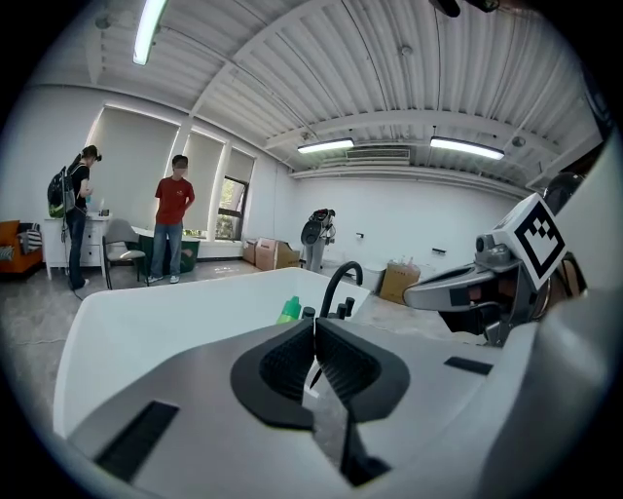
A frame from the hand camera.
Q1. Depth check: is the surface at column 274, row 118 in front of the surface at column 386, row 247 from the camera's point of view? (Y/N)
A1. Y

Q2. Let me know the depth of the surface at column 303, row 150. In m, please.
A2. About 2.60m

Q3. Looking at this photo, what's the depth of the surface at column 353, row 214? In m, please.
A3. About 3.44m

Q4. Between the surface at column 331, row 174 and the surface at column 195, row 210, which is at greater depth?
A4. The surface at column 331, row 174

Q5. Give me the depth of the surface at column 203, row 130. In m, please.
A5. About 1.96m

